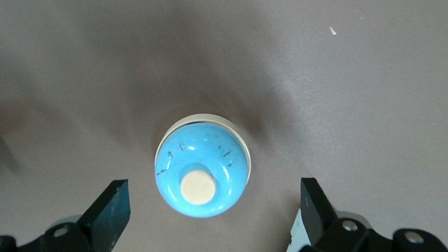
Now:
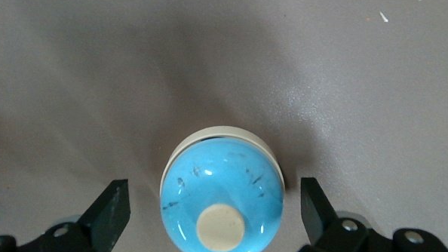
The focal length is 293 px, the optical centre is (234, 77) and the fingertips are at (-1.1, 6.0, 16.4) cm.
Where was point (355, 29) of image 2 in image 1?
[310, 39]
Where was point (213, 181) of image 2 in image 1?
[193, 154]
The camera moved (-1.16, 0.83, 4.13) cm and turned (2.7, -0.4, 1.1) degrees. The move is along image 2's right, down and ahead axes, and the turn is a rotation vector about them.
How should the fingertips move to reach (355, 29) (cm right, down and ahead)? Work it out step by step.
Same point in image 1: (310, 39)
Lens distortion: small
Without the rotation = (310, 39) rotated by (-2.7, 0.4, -1.1) degrees = (311, 51)
Shift in x = 311 - 355 = -44 px
Pixels from centre = 311 - 234 = 77 px
Depth = (focal length * move right - pixels from centre * move ahead) / shift = (293 * (-1.16) - 77 * 4.13) / (-44) = (-339.88 - 318.01) / (-44) = -657.89 / (-44) = 15.0 cm
Right of the camera = (x - centre x) * depth / focal length = (355 - 234) * 15.0 / 293 = 6.2 cm
Down from the camera = (y - centre y) * depth / focal length = (29 - 77) * 15.0 / 293 = -2.5 cm
Offset = (right, down, depth) - fingertips = (6.2, -2.5, 15.0) - (-1.1, 6.0, 16.4) = (7.3, -8.5, -1.4) cm
Would closing now pinch that exact spot? no
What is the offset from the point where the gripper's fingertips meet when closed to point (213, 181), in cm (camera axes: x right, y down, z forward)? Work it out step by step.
Same point in image 1: (193, 154)
Lens distortion: small, but the shift is too small to rely on once the turn is undone
Depth ≈ 11.8 cm
Right of the camera = (x - centre x) * depth / focal length = (213 - 234) * 11.8 / 293 = -0.8 cm
Down from the camera = (y - centre y) * depth / focal length = (181 - 77) * 11.8 / 293 = 4.2 cm
Offset = (right, down, depth) - fingertips = (-0.8, 4.2, 11.8) - (-1.1, 6.0, 16.4) = (0.3, -1.8, -4.6) cm
Would closing now pinch that exact spot? no
